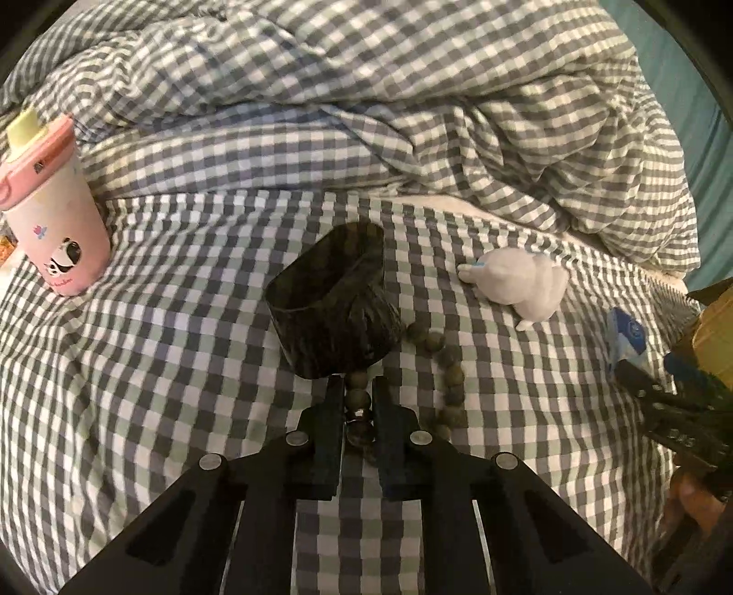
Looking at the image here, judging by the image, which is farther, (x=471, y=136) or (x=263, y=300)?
(x=471, y=136)

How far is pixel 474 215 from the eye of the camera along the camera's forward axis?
243 millimetres

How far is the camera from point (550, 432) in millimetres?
131

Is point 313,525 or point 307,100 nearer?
point 313,525

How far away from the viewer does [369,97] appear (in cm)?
16.8

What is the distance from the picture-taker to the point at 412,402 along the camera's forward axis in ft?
0.453

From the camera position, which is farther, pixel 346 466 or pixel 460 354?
pixel 460 354

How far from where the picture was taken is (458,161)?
22.6 centimetres

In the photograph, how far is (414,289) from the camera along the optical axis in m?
0.179

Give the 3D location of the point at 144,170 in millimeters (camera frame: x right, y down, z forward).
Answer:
(-183, -124, 169)

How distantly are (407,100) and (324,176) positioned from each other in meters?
0.097

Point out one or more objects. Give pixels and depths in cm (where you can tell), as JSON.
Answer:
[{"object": "dark glossy box", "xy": [333, 308], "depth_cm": 10.5}, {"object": "pink panda cup", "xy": [50, 219]}, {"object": "crumpled checked duvet", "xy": [389, 105], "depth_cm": 18.3}, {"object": "white figurine", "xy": [522, 279], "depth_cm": 15.0}, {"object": "green bead bracelet", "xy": [451, 372]}]

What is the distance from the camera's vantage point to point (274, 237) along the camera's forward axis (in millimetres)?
186

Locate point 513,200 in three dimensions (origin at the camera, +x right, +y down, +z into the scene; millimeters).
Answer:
(156, -112, 232)

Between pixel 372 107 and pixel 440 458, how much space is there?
0.236 metres

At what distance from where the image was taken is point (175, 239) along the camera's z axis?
0.184 metres

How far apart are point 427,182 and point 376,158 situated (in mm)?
56

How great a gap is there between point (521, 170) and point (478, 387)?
0.756ft
